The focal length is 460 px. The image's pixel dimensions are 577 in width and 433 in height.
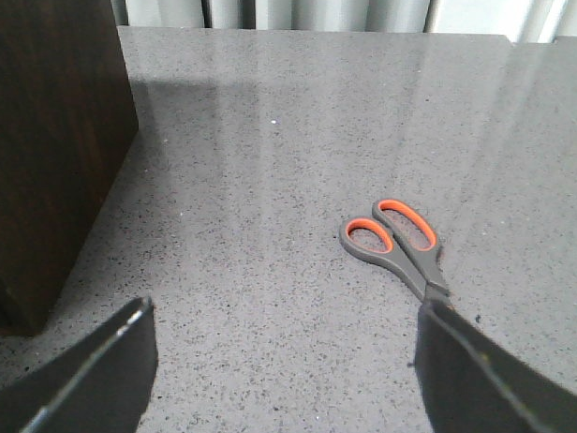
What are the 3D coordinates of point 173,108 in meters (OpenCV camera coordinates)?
(-0.131, -0.123, 0.521)

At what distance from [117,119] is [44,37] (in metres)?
0.136

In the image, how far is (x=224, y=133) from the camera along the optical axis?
49.0cm

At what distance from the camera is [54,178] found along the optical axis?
0.318 meters

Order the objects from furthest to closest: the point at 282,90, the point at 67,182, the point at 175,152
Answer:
the point at 282,90
the point at 175,152
the point at 67,182

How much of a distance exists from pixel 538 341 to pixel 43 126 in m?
0.362

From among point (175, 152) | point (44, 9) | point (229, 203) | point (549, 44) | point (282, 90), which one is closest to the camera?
point (44, 9)

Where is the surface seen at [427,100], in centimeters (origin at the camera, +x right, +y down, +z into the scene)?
(16.6, -13.8, 54.5)

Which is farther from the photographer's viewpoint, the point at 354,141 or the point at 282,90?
the point at 282,90

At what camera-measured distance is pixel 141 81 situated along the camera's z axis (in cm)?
56.1

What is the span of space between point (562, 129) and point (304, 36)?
0.360 meters

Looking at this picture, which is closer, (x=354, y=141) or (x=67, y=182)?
(x=67, y=182)

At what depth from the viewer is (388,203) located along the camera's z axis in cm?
40.6

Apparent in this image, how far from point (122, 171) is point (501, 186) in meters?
0.362

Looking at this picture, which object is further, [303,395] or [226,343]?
[226,343]

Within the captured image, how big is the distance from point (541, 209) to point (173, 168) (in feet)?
1.129

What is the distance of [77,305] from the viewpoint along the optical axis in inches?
13.18

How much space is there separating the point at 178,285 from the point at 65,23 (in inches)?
7.87

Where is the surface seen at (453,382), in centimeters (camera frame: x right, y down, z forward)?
(3.3, 3.4, 9.4)

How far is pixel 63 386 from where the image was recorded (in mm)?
75

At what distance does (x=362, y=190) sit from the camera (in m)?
0.430

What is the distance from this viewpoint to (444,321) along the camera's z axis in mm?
101

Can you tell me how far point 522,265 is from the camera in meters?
0.370
